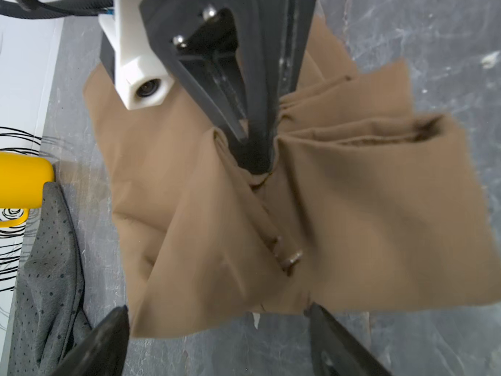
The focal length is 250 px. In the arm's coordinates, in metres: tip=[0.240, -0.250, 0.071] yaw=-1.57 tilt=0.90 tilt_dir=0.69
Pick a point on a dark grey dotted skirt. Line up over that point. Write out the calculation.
Dark grey dotted skirt: pixel (47, 296)
Going straight down, the gripper lands at: (285, 282)
Gap right in the picture ≈ -0.281 m
Gap up in the picture ≈ -0.045 m
Picture right, in the arm's axes = (cos(yaw), sin(yaw)) = (cos(-1.57), sin(-1.57)) = (0.001, -1.000)
Picture up, in the arm's axes = (-sin(yaw), cos(yaw)) = (1.000, 0.001)
Move = gap right × picture right + gap up × picture up = -0.281 × (0.001, -1.000) + (-0.045) × (1.000, 0.001) = (-0.045, 0.281) m
Goal = tip + move = (0.240, -0.250) + (-0.045, 0.281) = (0.195, 0.031) m
Length of the move = √((-0.045)² + 0.281²) = 0.285 m
Already lined up (within 0.02 m)? 0.285 ≥ 0.02, so no
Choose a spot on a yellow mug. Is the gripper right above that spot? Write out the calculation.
Yellow mug: pixel (5, 178)
Going straight down, the gripper lands at: (285, 282)
Gap right in the picture ≈ -0.370 m
Gap up in the picture ≈ 0.090 m
Picture right, in the arm's axes = (cos(yaw), sin(yaw)) = (cos(-1.57), sin(-1.57)) = (0.001, -1.000)
Picture up, in the arm's axes = (-sin(yaw), cos(yaw)) = (1.000, 0.001)
Move = gap right × picture right + gap up × picture up = -0.370 × (0.001, -1.000) + 0.090 × (1.000, 0.001) = (0.090, 0.370) m
Goal = tip + move = (0.240, -0.250) + (0.090, 0.370) = (0.330, 0.120) m
Length of the move = √(0.090² + 0.370²) = 0.381 m
Lined up (within 0.02 m)? 0.381 ≥ 0.02, so no
